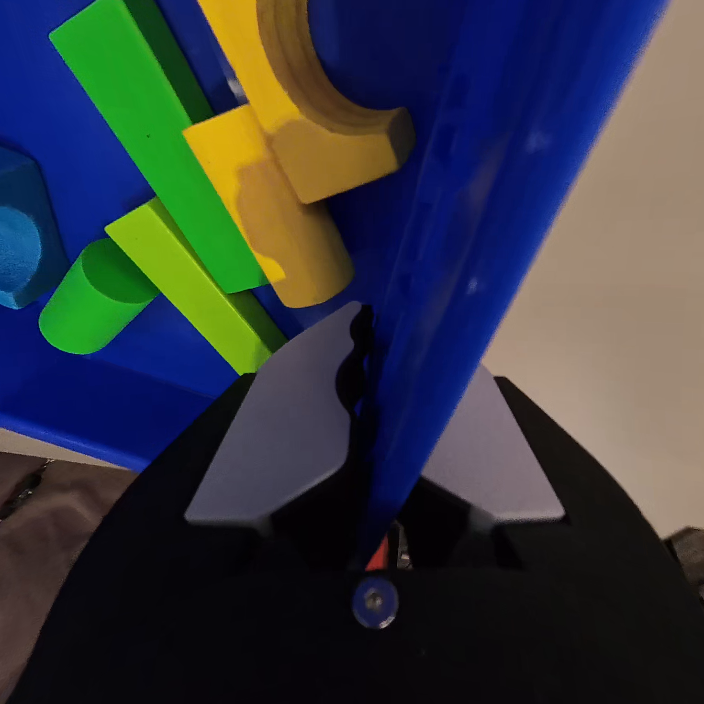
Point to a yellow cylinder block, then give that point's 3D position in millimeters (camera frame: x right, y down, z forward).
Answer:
(280, 212), at (-21, -43, 117)

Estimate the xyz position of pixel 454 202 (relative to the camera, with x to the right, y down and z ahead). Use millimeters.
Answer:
(16, -24, 58)

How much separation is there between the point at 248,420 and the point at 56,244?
159mm

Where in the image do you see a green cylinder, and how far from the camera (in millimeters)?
(91,301), 161 millimeters

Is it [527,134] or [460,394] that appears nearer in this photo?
[527,134]

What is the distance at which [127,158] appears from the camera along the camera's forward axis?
0.489ft

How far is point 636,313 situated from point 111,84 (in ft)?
0.790

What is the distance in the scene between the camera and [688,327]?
19.1 cm

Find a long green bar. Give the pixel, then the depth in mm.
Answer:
(150, 132), 121 mm

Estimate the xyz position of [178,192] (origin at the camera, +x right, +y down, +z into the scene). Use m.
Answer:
(-0.057, -0.055, 0.132)

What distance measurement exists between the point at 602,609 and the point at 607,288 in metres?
0.176

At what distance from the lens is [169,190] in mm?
133

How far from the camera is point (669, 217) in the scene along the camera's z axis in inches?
6.02

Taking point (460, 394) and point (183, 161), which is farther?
point (183, 161)

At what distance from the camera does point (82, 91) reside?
0.137 metres

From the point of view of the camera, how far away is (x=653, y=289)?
0.179 m

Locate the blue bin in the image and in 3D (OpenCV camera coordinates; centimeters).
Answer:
(494, 122), at (1.9, -3.0, 4.7)

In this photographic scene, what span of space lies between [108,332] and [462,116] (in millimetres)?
175

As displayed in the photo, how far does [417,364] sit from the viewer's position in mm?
61

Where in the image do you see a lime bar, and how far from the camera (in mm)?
(190, 286), 158 mm

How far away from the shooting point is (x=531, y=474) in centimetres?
7.0
